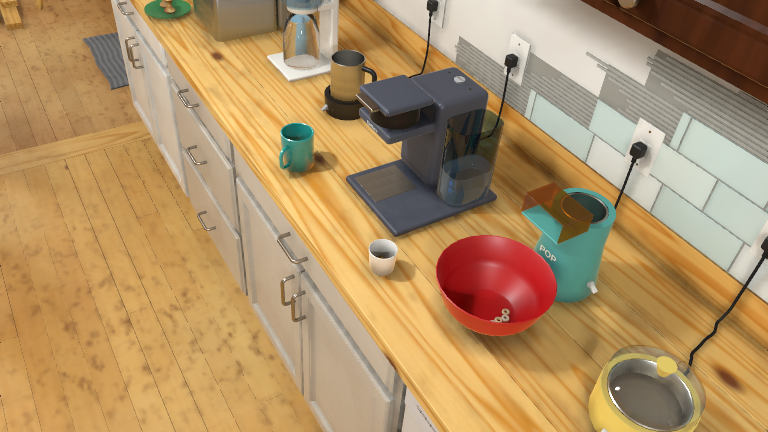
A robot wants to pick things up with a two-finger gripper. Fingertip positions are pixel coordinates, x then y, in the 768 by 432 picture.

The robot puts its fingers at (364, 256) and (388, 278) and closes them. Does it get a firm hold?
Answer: Yes

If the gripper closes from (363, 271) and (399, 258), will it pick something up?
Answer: Yes

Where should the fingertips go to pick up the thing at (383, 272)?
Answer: [[366, 269], [399, 268]]

